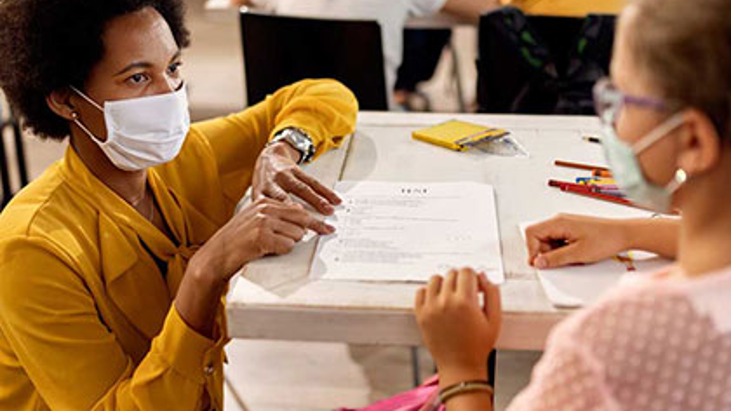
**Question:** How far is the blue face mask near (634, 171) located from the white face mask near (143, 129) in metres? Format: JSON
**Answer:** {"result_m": 0.68}

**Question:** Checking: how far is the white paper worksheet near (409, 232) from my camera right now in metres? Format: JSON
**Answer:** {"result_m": 1.61}

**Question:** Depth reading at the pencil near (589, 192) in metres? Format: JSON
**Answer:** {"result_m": 1.72}

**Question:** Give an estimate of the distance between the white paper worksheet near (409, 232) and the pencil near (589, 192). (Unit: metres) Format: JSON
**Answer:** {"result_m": 0.25}

